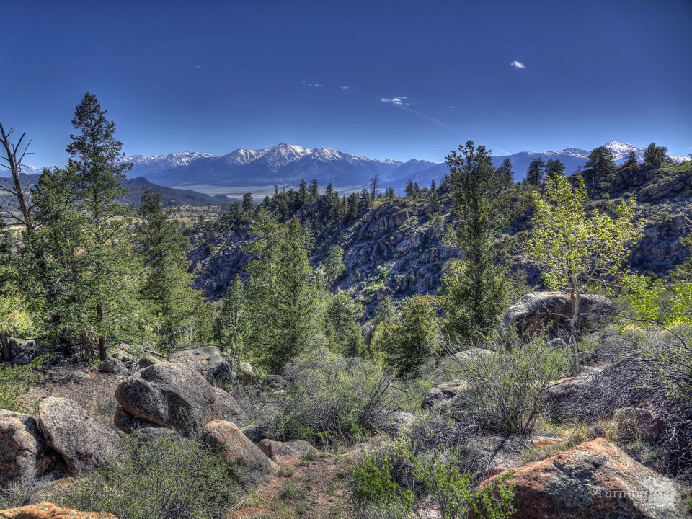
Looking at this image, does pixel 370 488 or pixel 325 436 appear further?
pixel 325 436

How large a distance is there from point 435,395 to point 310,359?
740cm

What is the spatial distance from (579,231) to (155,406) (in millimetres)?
12733

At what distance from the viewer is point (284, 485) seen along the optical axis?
559 centimetres

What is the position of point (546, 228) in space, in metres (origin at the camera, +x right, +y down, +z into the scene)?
(6.33, -0.99, 8.93)

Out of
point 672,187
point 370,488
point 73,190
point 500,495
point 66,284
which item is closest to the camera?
point 500,495

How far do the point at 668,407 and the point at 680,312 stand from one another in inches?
155

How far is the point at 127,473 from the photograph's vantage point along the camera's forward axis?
16.2 ft

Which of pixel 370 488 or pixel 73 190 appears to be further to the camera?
pixel 73 190

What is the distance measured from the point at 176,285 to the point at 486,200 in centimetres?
2303

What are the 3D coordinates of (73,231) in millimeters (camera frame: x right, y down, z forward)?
(-10971, -1148, 11375)

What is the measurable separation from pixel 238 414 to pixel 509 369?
8.52 meters

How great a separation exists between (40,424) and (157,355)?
13130 mm

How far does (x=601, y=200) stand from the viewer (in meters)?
51.8

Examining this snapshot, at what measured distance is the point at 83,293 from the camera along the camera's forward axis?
11742 mm

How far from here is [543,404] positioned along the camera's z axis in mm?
4996

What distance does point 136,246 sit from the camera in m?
21.7

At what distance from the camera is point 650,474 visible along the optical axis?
3.19 metres

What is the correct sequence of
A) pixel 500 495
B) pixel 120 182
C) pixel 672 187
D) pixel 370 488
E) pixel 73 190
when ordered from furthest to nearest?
pixel 672 187 > pixel 120 182 > pixel 73 190 > pixel 370 488 > pixel 500 495

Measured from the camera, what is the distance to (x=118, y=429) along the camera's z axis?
24.7ft

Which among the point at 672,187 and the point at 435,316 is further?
the point at 672,187

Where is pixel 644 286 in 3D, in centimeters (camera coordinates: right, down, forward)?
(881, 80, 832)

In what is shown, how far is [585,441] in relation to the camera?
394 centimetres
